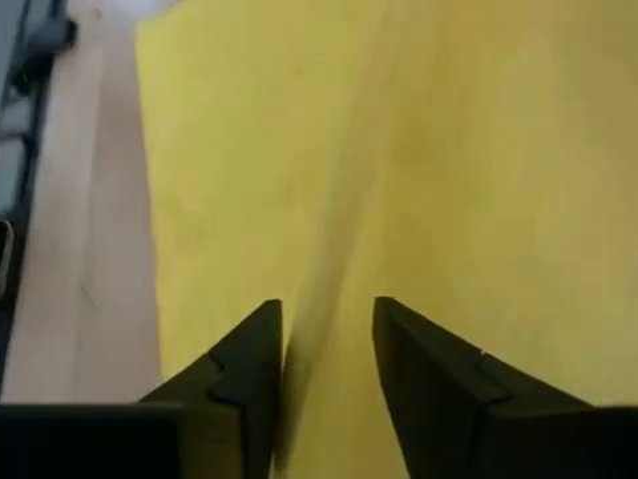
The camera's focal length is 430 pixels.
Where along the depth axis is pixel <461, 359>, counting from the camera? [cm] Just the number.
7.4

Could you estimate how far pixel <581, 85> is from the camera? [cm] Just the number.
13.3

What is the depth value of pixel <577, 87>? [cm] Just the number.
13.3

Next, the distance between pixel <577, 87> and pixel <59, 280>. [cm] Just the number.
22.0

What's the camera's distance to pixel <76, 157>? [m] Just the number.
0.225

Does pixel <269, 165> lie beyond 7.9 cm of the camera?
Yes

